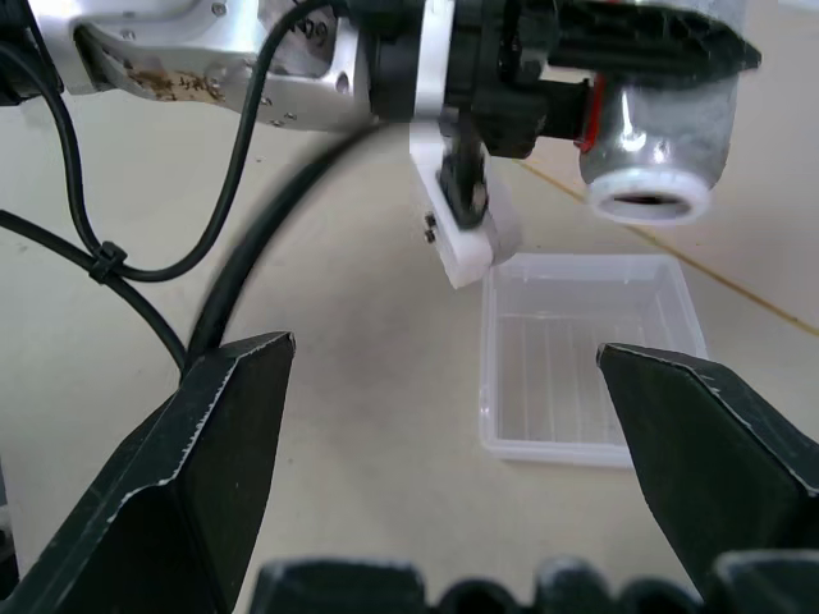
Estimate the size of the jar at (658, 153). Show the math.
Physical span ≈ 4.5 cm
Endpoints: (658, 87), (658, 224)
Span in the image = 224 - 87 = 137 px
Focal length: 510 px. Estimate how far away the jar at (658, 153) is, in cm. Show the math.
Distance from the camera = focal length × physical span / span in the image = 510 × 4.5 / 137 = 16.8 cm
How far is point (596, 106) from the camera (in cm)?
16.3
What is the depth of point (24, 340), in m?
0.321
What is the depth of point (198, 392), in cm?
6.9
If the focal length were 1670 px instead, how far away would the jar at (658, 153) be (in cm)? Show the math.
Distance from the camera = focal length × physical span / span in the image = 1670 × 4.5 / 137 = 54.9 cm
